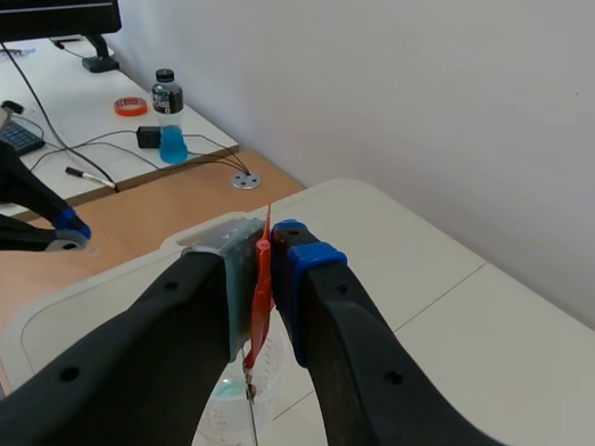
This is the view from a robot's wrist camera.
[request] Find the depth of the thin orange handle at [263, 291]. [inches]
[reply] 4.8 in.
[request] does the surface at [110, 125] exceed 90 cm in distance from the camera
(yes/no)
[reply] Yes.
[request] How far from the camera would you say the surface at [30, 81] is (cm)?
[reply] 145.9 cm or so.
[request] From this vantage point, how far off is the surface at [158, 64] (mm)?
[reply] 1502 mm or so.
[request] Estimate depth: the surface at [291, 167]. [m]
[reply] Roughly 1.127 m.
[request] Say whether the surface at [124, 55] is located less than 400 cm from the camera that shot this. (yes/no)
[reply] Yes.
